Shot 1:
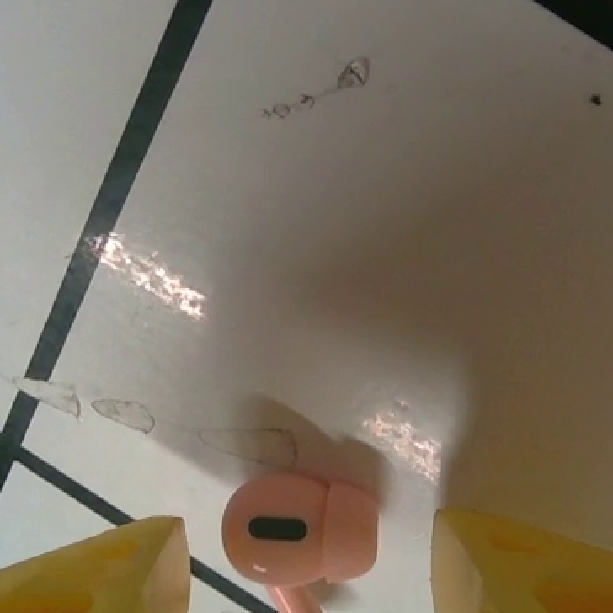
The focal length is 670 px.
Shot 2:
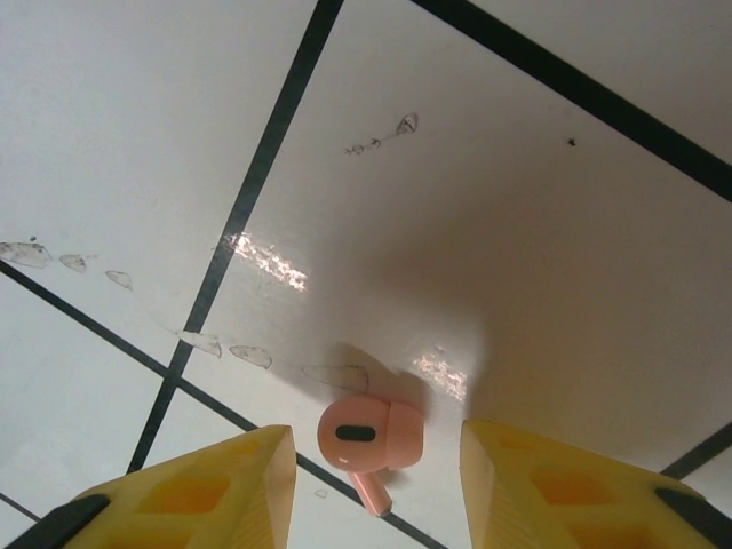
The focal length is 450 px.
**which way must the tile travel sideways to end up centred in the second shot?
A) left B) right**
B) right

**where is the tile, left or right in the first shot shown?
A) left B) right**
A) left

